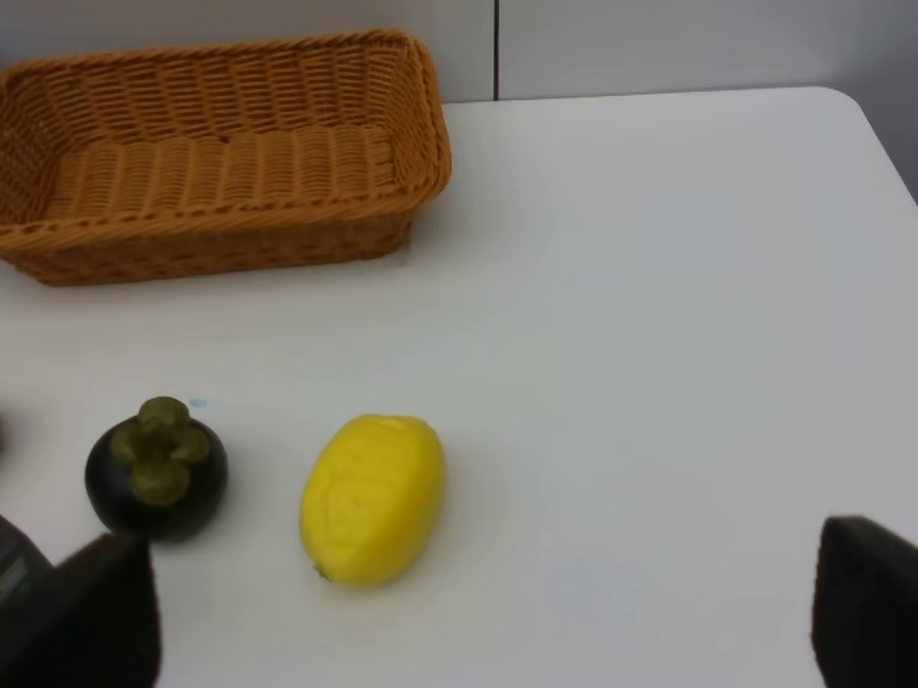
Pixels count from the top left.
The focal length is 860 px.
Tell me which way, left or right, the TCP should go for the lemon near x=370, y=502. left
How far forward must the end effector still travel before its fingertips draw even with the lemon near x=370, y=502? 8.8 in
